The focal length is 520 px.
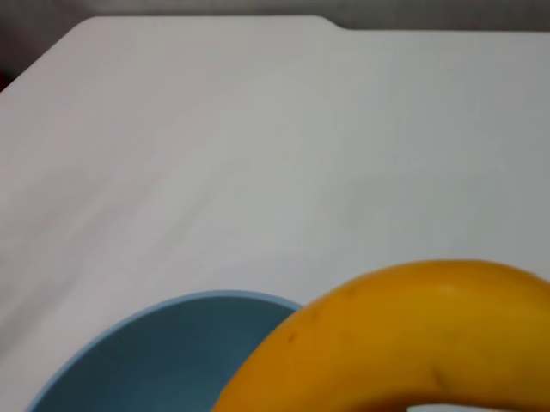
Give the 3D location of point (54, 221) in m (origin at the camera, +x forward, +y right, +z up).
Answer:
(0.441, -0.190, -0.012)

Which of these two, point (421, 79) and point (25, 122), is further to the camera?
point (25, 122)

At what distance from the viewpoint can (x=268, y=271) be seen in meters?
0.33

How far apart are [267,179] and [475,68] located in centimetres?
17.8

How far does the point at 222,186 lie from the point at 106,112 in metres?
0.22

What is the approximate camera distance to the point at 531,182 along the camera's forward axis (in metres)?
0.31

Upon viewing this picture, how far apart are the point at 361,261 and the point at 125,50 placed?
463 millimetres

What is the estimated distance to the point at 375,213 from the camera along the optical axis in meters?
0.33

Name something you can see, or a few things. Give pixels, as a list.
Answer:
- banana [404,336]
- bowl [173,352]

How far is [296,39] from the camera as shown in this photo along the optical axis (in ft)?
1.69

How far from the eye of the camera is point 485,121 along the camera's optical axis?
35.3 cm

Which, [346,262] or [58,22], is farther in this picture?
[58,22]

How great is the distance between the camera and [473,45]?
414 millimetres

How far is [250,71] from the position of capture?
50.2cm

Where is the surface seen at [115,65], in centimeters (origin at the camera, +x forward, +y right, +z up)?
(61.5, -19.4, 16.6)

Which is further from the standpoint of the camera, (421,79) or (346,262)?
(421,79)

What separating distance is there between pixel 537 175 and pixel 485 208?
0.04 metres

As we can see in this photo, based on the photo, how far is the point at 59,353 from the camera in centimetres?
33.6
